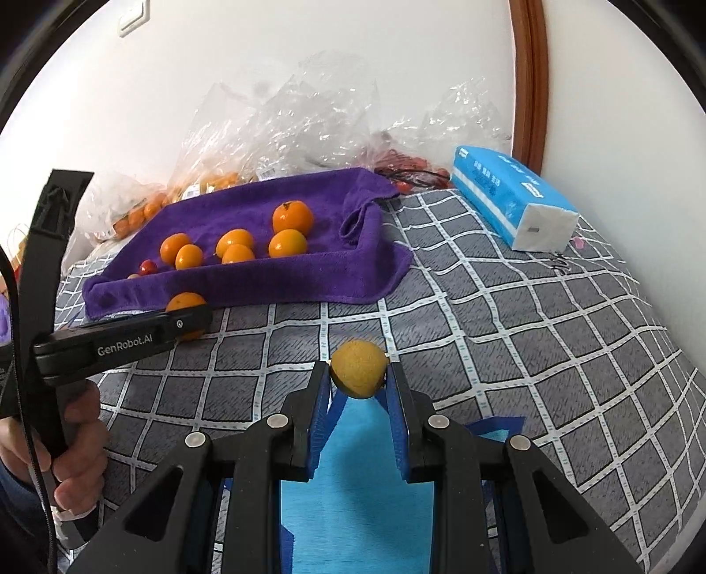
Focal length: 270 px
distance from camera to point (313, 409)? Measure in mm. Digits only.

84

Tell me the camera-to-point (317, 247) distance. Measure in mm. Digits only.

255

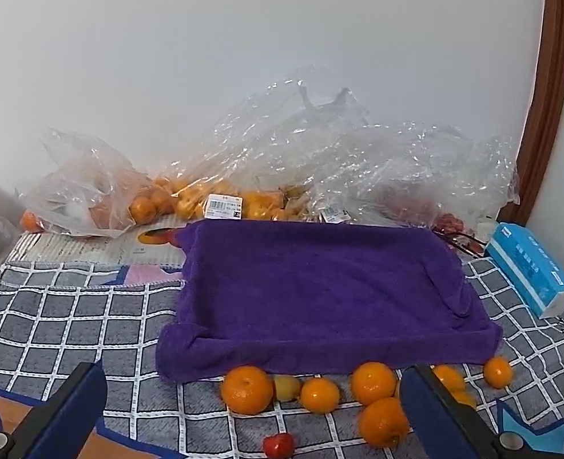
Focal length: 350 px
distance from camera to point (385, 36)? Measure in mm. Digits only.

505

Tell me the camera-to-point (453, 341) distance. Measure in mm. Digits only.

316

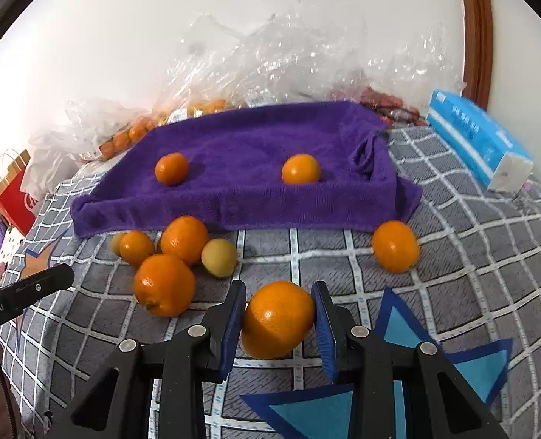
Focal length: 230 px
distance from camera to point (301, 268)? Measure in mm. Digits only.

157

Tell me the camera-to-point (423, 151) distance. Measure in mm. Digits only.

229

